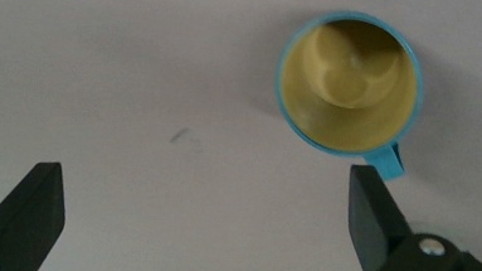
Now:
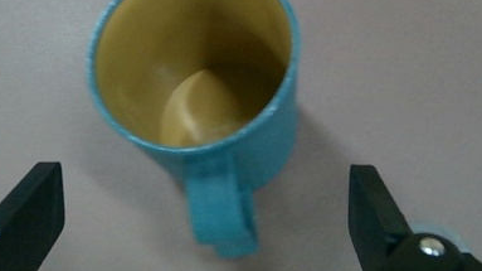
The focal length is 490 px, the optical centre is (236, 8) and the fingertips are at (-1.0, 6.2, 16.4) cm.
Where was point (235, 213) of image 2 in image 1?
[395, 166]
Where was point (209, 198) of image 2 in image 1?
[381, 166]
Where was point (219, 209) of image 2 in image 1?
[387, 169]
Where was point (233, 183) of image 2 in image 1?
[393, 156]
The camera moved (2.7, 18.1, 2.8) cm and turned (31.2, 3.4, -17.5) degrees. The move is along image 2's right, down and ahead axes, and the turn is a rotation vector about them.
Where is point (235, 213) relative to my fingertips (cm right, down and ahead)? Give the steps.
Match in image 1: (395, 166)
Lens distortion: small
Without the rotation = (395, 166) rotated by (-31.2, -3.4, 17.5) degrees = (298, 628)
Parallax in y = 628 - 213 = 415 px
Pixels from centre = 628 - 8 = 620 px
Depth = (focal length × move down - pixels from centre × move ahead) / parallax = (490 × 18.1 - 620 × 2.8) / 415 = (8869 - 1736) / 415 = 7133 / 415 = 17.2 cm
Right of the camera = (x - centre x) × depth / focal length = (235 - 236) × 17.2 / 490 = 0.0 cm
Down from the camera = (y - centre y) × depth / focal length = (213 - 8) × 17.2 / 490 = 7.2 cm
Offset = (right, down, depth) - fingertips = (0.0, 7.2, 17.2) - (-1.0, 6.2, 16.4) = (1.0, 1.0, 0.8) cm
Would the fingertips close on that exact spot? maybe
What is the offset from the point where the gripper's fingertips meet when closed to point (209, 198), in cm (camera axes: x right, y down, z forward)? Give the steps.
Match in image 1: (381, 166)
Lens distortion: small
Without the rotation = (381, 166) rotated by (-31.2, -3.4, 17.5) degrees = (278, 621)
Parallax in y = 621 - 198 = 423 px
Pixels from centre = 621 - 8 = 613 px
Depth = (focal length × move down - pixels from centre × move ahead) / parallax = (490 × 18.1 - 613 × 2.8) / 423 = (8869 - 1716.4) / 423 = 7152.6 / 423 = 16.9 cm
Right of the camera = (x - centre x) × depth / focal length = (209 - 236) × 16.9 / 490 = -0.9 cm
Down from the camera = (y - centre y) × depth / focal length = (198 - 8) × 16.9 / 490 = 6.6 cm
Offset = (right, down, depth) - fingertips = (-0.9, 6.6, 16.9) - (-1.0, 6.2, 16.4) = (0.1, 0.4, 0.5) cm
Would the fingertips close on that exact spot? yes
